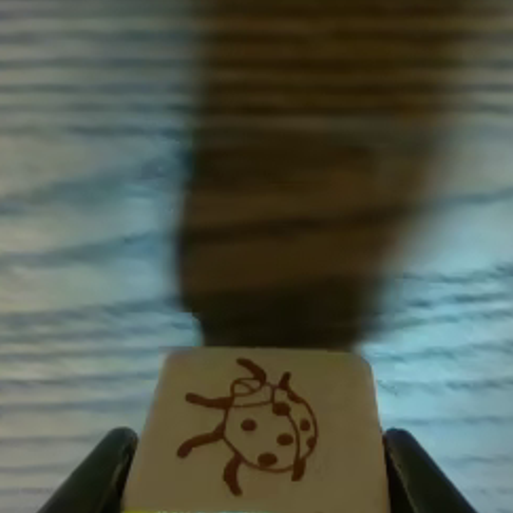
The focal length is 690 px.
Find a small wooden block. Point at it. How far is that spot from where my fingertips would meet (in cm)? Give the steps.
Where the fingertips would meet: at (252, 468), depth ~ 9.5 cm
Small wooden block: at (256, 505), depth ~ 7.6 cm
Ahead = object depth - fingertip depth = 7.6 - 9.5 = -1.9 cm
Right of the fingertips ~ 0.0 cm
Down from the fingertips ~ -0.3 cm
Total distance = sqrt(ahead**2 + right**2 + down**2) = sqrt((-1.9)**2 + 0.0**2 + (-0.3)**2) = 1.9 cm
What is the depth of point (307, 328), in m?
0.109
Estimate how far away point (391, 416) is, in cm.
11.8
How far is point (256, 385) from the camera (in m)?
0.093
